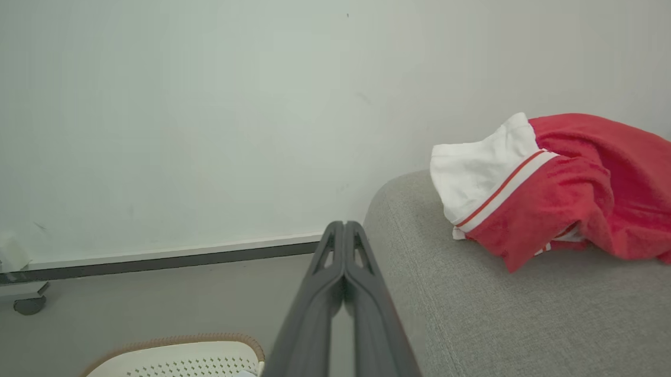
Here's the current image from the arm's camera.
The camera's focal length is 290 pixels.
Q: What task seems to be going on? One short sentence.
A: The gripper seems to be tidying up clothing, perhaps to put it in a basket.
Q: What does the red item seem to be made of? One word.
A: Fabric
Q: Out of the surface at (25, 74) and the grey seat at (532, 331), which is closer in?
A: grey seat at (532, 331)
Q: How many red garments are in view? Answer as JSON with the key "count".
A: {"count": 1}
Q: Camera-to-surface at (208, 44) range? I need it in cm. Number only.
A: 61.7
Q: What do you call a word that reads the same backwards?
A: A palindrome
